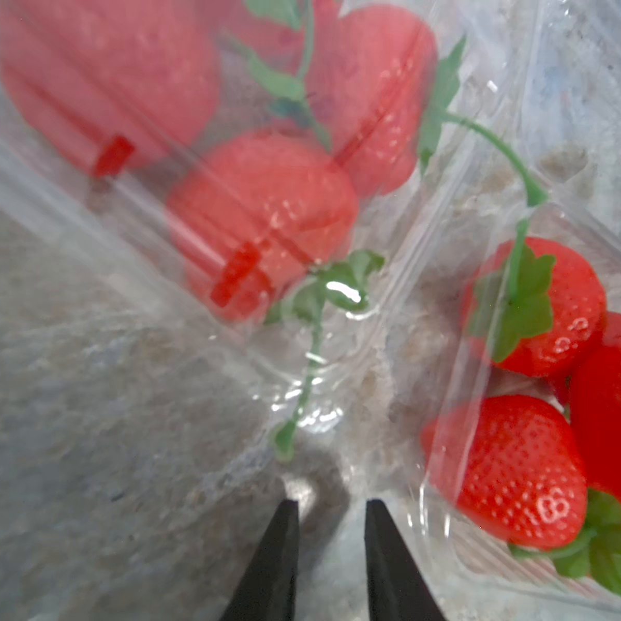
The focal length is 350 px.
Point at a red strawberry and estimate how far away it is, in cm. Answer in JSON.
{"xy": [525, 494], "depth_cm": 9.1}
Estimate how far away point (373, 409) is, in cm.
11.1
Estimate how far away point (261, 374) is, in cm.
9.8
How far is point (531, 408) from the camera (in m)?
0.10
